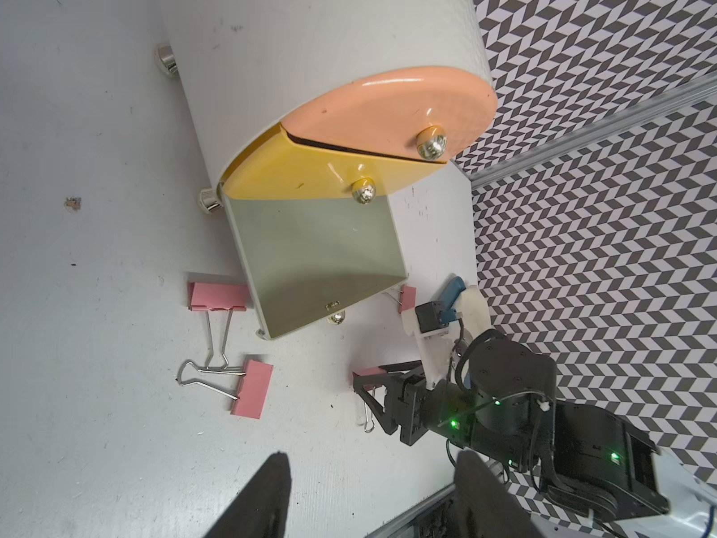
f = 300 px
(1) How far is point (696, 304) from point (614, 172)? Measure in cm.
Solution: In the real scene, point (696, 304) and point (614, 172) are separated by 30.9 centimetres, point to point.
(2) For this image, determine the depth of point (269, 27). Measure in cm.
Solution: From the viewpoint of this photo, point (269, 27) is 17.1 centimetres away.
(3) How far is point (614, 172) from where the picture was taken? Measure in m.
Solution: The camera is separated from point (614, 172) by 0.715 metres.
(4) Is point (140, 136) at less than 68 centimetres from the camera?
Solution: yes
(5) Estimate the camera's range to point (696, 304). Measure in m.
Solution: Seen from the camera, point (696, 304) lies at a depth of 0.588 metres.
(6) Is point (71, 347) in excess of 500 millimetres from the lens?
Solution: no
